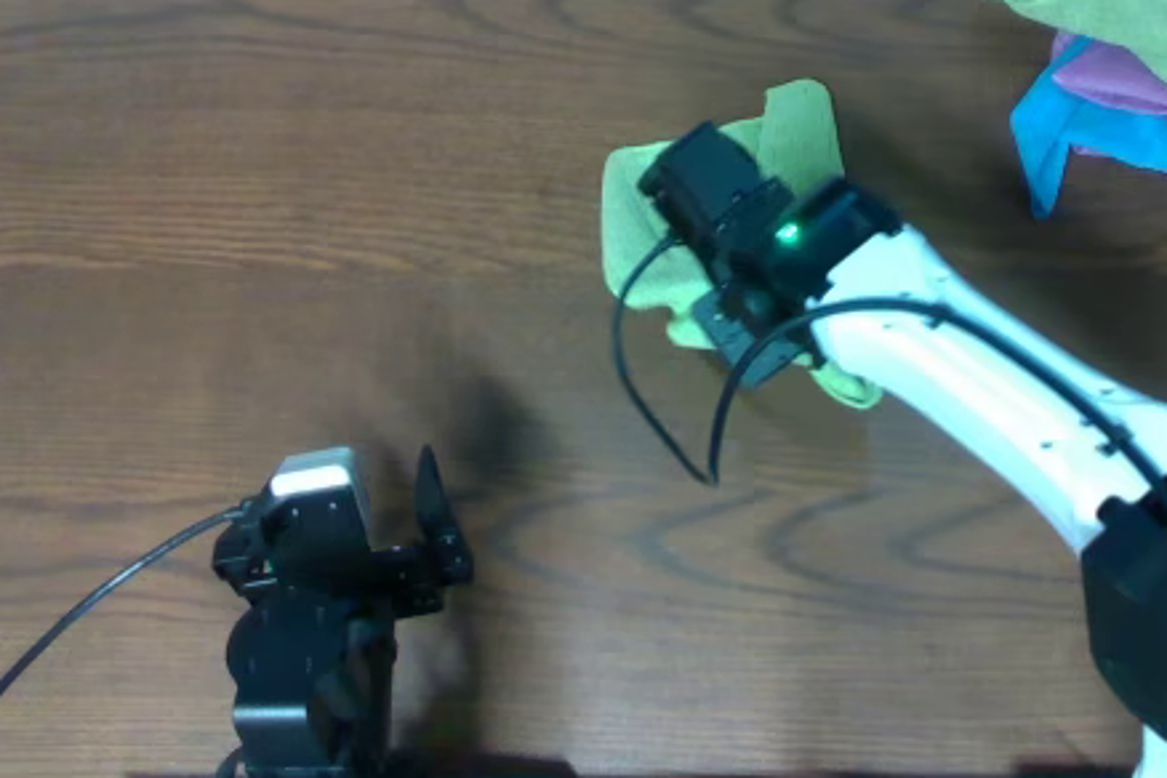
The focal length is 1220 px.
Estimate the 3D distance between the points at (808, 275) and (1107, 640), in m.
0.204
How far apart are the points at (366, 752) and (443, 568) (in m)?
0.131
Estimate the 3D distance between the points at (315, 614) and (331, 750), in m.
0.068
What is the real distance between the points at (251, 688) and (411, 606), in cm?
16.5
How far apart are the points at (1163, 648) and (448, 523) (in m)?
0.430
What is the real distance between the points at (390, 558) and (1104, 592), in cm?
41.6
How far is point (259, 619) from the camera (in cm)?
59.3
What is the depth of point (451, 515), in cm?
71.5
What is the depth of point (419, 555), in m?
0.696
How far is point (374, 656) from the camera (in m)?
0.669
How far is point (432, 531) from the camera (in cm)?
72.3
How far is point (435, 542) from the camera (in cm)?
72.2
